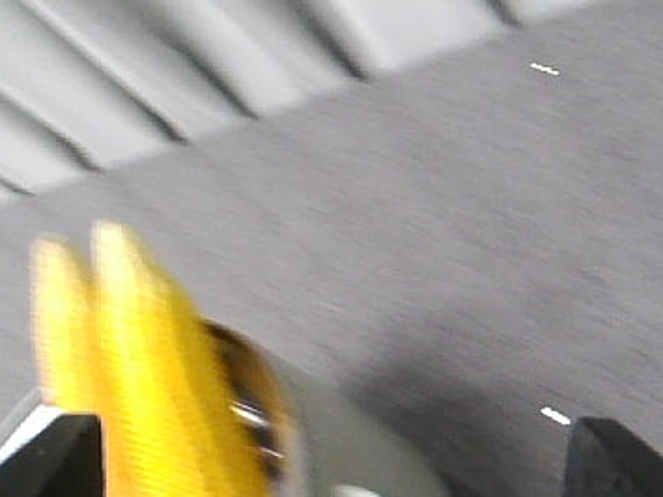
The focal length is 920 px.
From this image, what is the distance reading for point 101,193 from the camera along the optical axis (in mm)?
861

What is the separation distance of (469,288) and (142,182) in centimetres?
41.0

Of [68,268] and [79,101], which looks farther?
[79,101]

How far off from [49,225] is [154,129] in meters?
0.16

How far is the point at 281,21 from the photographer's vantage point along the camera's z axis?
2.147ft

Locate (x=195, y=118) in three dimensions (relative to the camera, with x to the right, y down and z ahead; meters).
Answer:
(-0.115, -0.110, 0.786)

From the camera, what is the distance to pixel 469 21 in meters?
0.61

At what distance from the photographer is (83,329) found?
0.39 metres

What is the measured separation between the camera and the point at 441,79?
62.4cm

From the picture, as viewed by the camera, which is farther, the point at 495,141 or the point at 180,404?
the point at 495,141

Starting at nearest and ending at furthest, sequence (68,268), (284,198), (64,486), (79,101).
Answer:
1. (64,486)
2. (68,268)
3. (284,198)
4. (79,101)

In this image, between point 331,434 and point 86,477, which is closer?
point 86,477

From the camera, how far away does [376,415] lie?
489 mm

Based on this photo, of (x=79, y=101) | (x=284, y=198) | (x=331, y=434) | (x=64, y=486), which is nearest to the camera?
(x=64, y=486)

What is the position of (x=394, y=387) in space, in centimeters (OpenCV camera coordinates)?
(3.4, 7.4, 49.2)

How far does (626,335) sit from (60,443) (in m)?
0.37

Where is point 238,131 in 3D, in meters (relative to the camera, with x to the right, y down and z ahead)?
(-0.076, -0.096, 0.764)

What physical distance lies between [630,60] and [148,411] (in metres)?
0.34

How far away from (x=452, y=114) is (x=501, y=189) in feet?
0.28

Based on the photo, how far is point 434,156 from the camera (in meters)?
0.58

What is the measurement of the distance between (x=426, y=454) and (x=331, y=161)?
260 mm

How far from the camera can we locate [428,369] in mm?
486

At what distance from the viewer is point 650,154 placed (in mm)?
484
